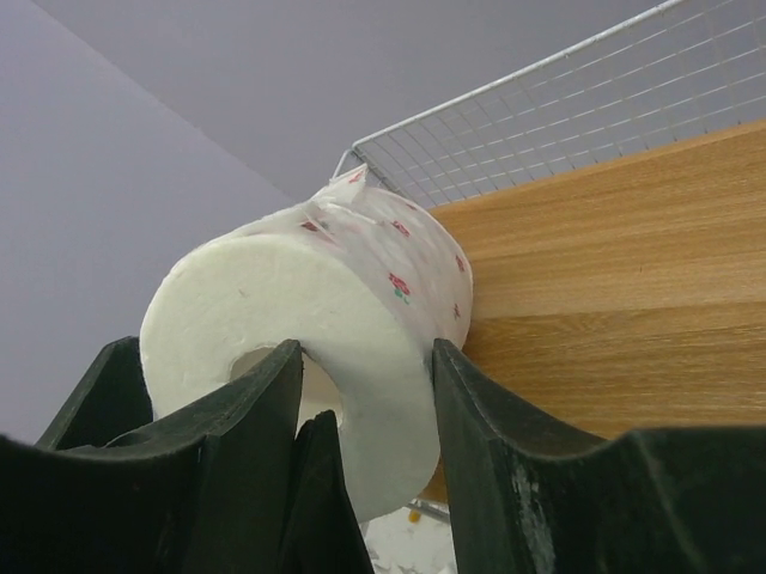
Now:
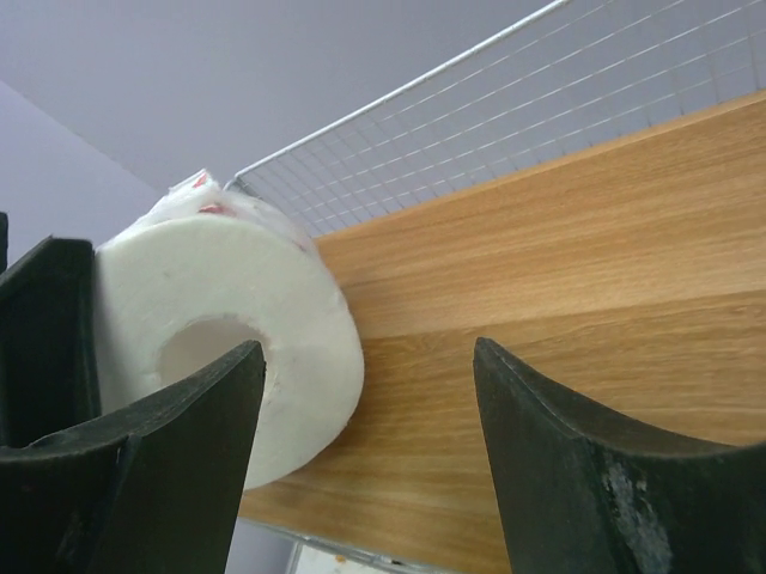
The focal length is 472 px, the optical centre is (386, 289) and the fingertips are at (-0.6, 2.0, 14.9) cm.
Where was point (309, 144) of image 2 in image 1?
[427, 118]
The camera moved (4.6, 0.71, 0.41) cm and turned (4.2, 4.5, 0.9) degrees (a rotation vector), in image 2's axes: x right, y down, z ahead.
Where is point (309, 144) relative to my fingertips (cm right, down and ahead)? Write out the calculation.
Same point in image 1: (427, 118)
Lens distortion: small
Without the rotation = (427, 118) rotated by (-4.2, -4.5, -0.9) degrees = (387, 156)
Shift in x = 387 - 309 = 78 px
Pixels from centre = 387 - 386 = 1 px
Depth = (focal length * move right - pixels from centre * move ahead) / shift = (472 * 4.6 - 1 * 0.41) / 78 = (2171.2 - 0.41) / 78 = 2170.79 / 78 = 27.8 cm
Right of the camera = (x - centre x) * depth / focal length = (309 - 386) * 27.8 / 472 = -4.5 cm
Down from the camera = (y - centre y) * depth / focal length = (144 - 289) * 27.8 / 472 = -8.5 cm
Offset = (right, down, depth) - fingertips = (-4.5, -8.5, 27.8) - (-0.6, 2.0, 14.9) = (-3.9, -10.5, 12.9) cm
Would the fingertips close on that exact spot? no
